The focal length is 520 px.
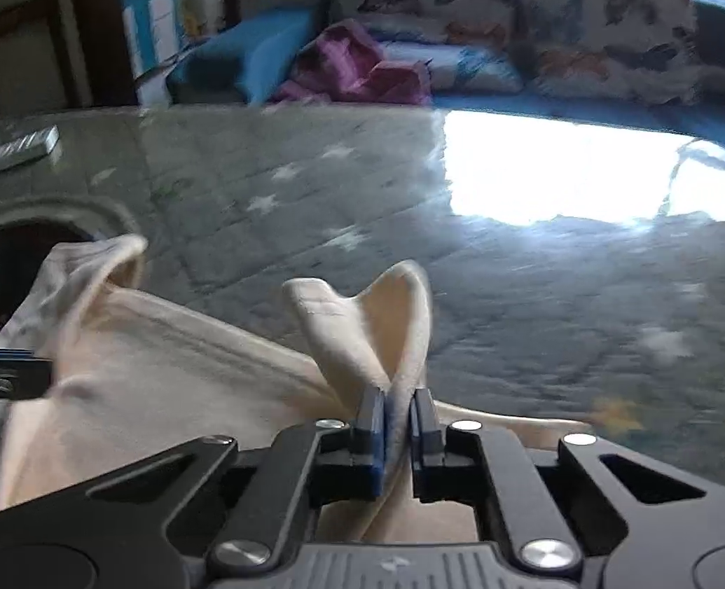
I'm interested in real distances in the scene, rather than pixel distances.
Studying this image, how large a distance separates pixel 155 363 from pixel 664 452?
0.24 meters

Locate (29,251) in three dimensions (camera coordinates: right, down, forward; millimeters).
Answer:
(-256, -30, 338)

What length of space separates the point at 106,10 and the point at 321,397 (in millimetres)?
2562

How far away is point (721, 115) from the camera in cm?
135.3

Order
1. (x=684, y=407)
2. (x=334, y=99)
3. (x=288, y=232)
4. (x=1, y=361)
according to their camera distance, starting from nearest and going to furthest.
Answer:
1. (x=1, y=361)
2. (x=684, y=407)
3. (x=288, y=232)
4. (x=334, y=99)

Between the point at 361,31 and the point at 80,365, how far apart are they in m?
1.44

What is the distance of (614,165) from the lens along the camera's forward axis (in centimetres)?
38.3

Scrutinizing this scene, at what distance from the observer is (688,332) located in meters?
0.24

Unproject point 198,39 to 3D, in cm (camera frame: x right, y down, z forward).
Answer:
(-134.3, -202.1, 367.4)

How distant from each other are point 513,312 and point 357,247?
102 mm

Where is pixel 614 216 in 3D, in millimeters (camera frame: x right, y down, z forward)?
(174, -53, 327)

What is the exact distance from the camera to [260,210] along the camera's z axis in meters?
0.35

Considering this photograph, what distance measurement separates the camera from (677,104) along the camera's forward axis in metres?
1.40

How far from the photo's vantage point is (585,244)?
0.30 m

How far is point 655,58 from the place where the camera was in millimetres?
1372

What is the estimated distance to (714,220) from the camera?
320 mm

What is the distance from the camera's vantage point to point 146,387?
0.23 meters

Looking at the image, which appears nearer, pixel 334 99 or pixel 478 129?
pixel 478 129

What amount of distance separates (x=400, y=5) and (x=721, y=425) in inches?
64.32

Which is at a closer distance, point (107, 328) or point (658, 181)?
point (107, 328)

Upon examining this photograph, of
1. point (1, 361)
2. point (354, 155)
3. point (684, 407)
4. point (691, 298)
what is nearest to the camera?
point (1, 361)

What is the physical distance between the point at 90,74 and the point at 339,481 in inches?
104.86

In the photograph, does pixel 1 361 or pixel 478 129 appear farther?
pixel 478 129
